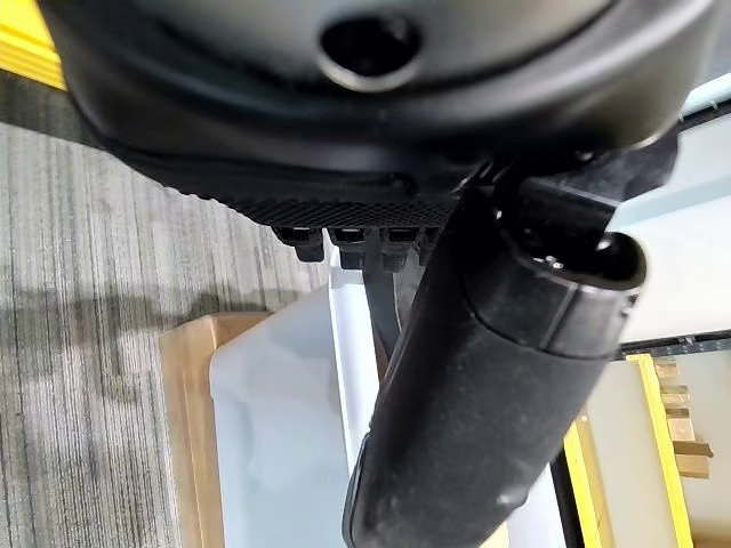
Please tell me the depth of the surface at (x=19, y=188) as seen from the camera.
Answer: 0.477 metres.
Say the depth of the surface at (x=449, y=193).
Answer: 0.067 metres.
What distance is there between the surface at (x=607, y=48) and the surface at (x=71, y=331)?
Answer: 0.659 metres.
